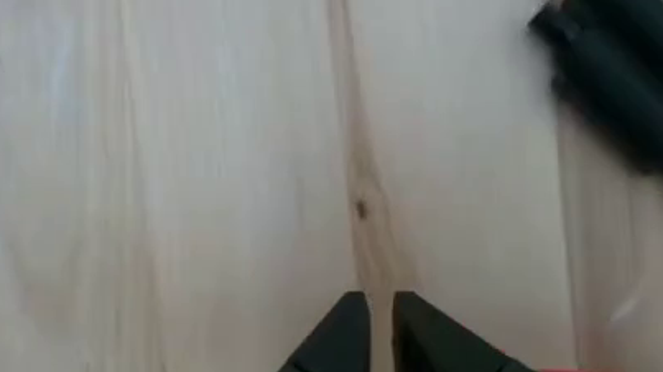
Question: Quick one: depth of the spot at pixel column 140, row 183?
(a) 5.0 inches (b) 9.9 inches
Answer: (a)

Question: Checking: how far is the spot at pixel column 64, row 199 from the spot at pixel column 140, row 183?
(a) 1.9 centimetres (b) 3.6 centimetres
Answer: (a)

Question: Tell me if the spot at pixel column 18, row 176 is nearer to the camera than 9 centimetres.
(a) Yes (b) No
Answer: (b)

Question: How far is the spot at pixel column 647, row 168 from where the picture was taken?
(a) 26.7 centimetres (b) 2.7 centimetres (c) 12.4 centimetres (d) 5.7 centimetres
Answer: (c)

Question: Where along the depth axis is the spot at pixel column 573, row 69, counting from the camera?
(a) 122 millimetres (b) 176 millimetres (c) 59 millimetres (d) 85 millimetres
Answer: (a)

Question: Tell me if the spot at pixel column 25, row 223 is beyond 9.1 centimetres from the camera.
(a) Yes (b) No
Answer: (a)

